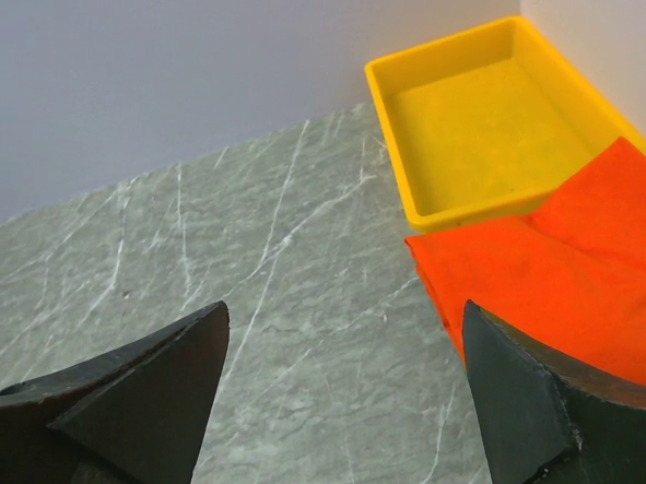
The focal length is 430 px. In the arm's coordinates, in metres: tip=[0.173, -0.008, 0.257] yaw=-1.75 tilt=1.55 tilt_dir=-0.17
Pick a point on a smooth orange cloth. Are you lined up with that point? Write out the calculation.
Smooth orange cloth: at (594, 273)
Going straight down, the gripper lands at: (443, 475)
Error right in the picture ≈ 0.145 m
Error up in the picture ≈ 0.130 m
Picture right, in the arm's axes = (cos(yaw), sin(yaw)) = (cos(-1.75), sin(-1.75)) = (-0.178, -0.984)
Picture up, in the arm's axes = (-sin(yaw), cos(yaw)) = (0.984, -0.178)
Move = error right × picture right + error up × picture up = 0.145 × (-0.178, -0.984) + 0.130 × (0.984, -0.178) = (0.102, -0.166) m
New position = tip + move = (0.173, -0.008) + (0.102, -0.166) = (0.275, -0.174) m
Length of the move = √(0.102² + (-0.166)²) = 0.195 m
Lined up (within 0.02 m)? 0.195 ≥ 0.02, so no
